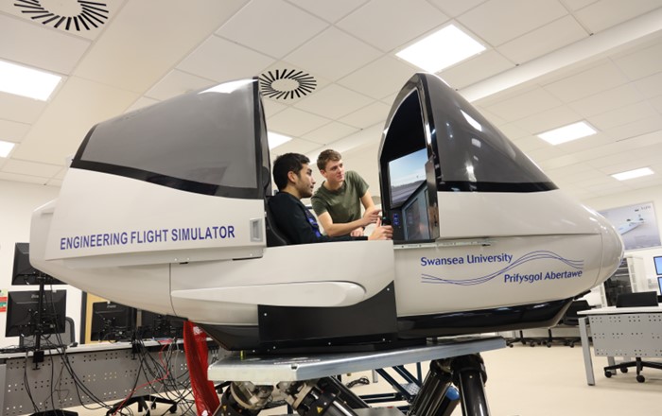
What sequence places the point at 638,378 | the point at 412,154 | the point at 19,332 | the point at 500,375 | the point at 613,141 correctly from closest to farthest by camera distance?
the point at 412,154, the point at 19,332, the point at 638,378, the point at 500,375, the point at 613,141

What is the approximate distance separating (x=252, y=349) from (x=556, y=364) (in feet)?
19.0

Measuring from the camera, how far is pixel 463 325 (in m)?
1.30

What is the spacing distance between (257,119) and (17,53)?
13.0 ft

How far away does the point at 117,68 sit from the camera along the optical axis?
4340 millimetres

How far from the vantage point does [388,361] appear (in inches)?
44.0

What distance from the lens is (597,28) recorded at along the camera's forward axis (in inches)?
167

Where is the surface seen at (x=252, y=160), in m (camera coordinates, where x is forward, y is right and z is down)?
(1.26, -0.23, -0.14)

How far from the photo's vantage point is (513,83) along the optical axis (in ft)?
16.1

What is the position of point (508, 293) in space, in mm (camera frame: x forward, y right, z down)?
(1289, 519, 250)

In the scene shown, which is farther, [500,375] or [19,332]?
[500,375]

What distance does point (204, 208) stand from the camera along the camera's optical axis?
1.19 m

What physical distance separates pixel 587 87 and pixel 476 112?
4.89m

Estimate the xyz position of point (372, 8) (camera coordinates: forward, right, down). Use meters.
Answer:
(3.67, 0.34, -1.66)

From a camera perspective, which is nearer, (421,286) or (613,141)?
(421,286)

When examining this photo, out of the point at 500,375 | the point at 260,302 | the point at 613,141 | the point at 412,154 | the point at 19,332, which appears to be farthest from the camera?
the point at 613,141

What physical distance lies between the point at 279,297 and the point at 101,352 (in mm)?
3117

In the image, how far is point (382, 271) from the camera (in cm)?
122

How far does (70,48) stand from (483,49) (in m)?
3.94

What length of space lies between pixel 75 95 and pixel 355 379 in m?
4.60

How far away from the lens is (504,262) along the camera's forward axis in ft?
4.21

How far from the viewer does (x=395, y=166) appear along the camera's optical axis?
198cm
